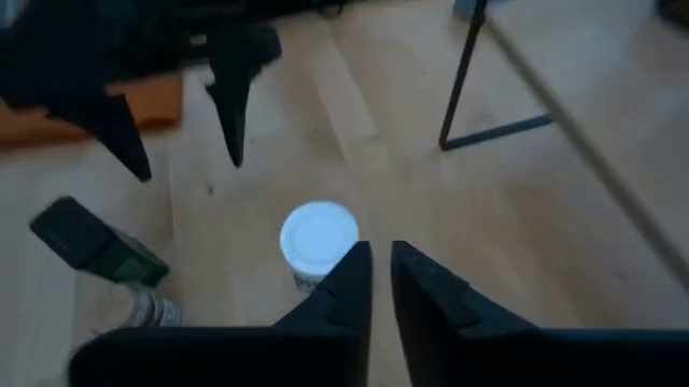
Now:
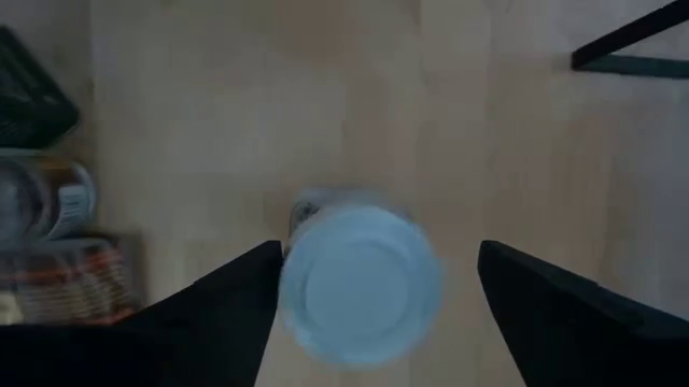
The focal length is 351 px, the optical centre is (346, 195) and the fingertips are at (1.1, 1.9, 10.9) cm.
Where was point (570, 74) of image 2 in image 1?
[443, 154]
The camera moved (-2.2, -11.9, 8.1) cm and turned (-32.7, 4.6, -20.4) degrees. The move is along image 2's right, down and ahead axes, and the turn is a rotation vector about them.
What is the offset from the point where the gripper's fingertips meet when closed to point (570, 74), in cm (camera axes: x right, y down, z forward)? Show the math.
In image 1: (443, 154)
Lens distortion: small
With the camera's turn undone = (443, 154) rotated by (32.7, -4.6, 20.4) degrees = (483, -38)
Parallax in y = -38 - 74 = -112 px
Pixels from centre = -38 - 195 = -233 px
Depth = (focal length * move down - pixels from centre * move ahead) / parallax = (351 * (-11.9) - (-233) * 8.1) / (-112) = (-4176.9 - (-1887.3)) / (-112) = -2289.6 / (-112) = 20.4 cm
Right of the camera ≈ 13.2 cm
Down from the camera ≈ -7.1 cm
Offset = (right, down, depth) - fingertips = (13.2, -7.1, 20.4) - (1.1, 1.9, 10.9) = (12.1, -9.0, 9.5) cm
Between the fingers? no
